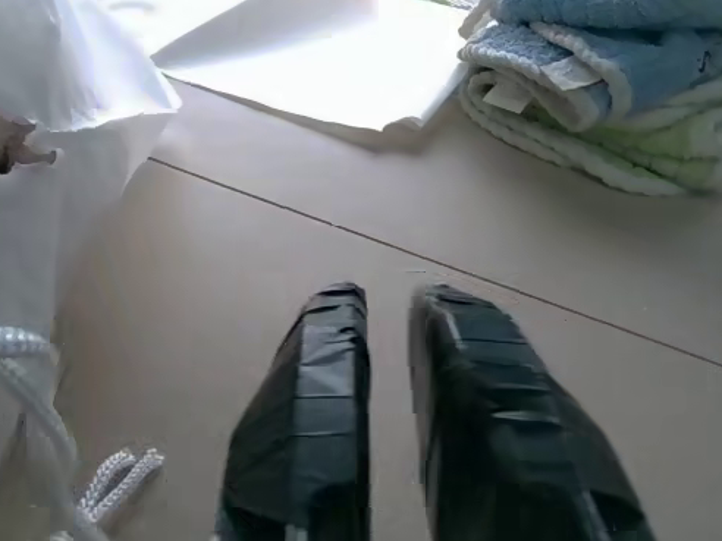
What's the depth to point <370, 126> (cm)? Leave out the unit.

33.1

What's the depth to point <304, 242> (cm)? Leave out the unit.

25.9

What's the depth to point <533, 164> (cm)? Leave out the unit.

35.1

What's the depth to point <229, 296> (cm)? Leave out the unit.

22.5

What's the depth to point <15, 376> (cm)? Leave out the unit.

10.1

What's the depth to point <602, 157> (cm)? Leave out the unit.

34.2

